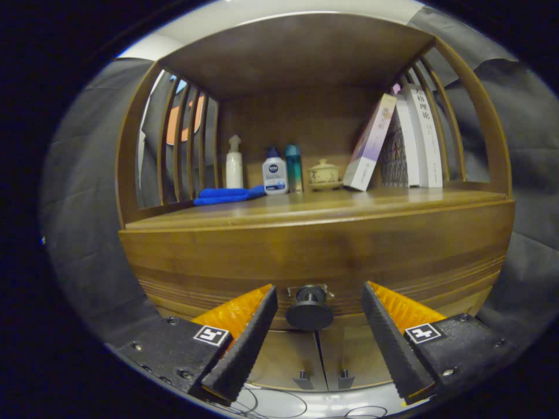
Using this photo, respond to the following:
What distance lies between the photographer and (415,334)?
48mm

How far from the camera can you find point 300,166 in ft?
1.668

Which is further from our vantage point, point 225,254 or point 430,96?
point 430,96

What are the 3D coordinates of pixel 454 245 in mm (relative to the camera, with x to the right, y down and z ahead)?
(180, 45, 128)

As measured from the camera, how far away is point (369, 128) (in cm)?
32.3

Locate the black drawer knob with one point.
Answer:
(310, 308)

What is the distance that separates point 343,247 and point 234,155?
456 millimetres

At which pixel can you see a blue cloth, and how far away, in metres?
[226, 195], 0.413 metres

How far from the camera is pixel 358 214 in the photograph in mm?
150

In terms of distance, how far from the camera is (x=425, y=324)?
5.2 cm

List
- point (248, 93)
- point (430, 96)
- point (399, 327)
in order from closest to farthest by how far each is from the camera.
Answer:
point (399, 327) → point (430, 96) → point (248, 93)

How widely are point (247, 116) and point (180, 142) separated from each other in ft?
0.877

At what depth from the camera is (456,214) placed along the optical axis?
0.406 ft

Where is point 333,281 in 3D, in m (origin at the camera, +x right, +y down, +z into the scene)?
(0.049, 0.079, 0.162)

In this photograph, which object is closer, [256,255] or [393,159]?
[256,255]

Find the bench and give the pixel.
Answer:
(314, 206)

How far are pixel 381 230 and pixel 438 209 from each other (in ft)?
0.213

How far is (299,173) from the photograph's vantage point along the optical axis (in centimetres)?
50.7

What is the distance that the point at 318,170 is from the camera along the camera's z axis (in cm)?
42.9

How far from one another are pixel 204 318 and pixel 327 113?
0.590 metres

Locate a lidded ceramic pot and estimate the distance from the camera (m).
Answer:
[324, 173], 0.425 m
